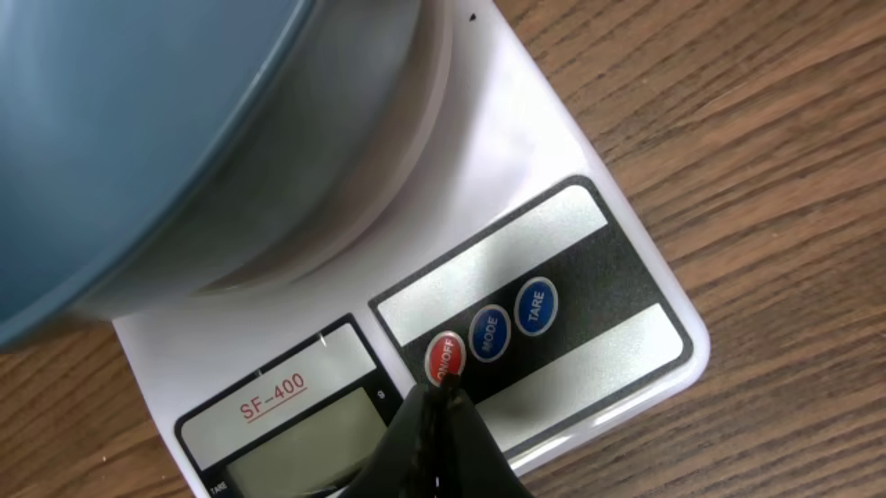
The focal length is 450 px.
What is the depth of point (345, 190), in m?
0.108
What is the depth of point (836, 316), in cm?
12.0
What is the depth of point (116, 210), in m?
0.120
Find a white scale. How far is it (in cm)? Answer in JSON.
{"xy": [595, 292], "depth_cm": 11.6}
